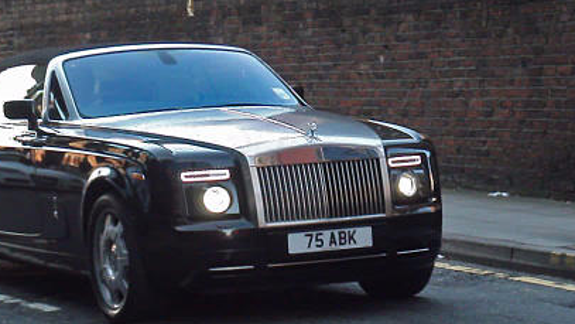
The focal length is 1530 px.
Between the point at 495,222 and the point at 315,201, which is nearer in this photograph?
the point at 315,201

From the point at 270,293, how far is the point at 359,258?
1.30 metres

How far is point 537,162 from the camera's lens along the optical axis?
47.7ft

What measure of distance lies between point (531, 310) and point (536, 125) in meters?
5.86

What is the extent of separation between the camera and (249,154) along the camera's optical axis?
8147 millimetres

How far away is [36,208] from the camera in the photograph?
937 cm

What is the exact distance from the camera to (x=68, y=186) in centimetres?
893

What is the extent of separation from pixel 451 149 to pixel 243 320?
7438mm

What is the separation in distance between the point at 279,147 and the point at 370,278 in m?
0.96

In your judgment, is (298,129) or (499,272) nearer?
(298,129)

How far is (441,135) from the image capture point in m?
15.7

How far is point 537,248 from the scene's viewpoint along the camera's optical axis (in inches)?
428

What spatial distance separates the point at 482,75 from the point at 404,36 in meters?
1.19

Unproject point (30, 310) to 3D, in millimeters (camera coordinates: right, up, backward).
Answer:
(-1526, -880, -9147)

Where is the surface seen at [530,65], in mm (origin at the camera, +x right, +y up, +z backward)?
(2314, 914, -14534)

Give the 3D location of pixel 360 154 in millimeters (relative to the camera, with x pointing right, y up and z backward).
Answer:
(402, 39, -8385)

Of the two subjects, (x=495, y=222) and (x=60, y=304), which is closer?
(x=60, y=304)

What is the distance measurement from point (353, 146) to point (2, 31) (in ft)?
53.8

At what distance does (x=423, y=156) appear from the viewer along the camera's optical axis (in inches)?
343

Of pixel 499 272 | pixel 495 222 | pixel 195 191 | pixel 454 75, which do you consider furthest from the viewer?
pixel 454 75

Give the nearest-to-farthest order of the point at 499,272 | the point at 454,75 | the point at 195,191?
1. the point at 195,191
2. the point at 499,272
3. the point at 454,75

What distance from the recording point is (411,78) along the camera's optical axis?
16.0m

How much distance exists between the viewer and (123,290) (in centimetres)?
843
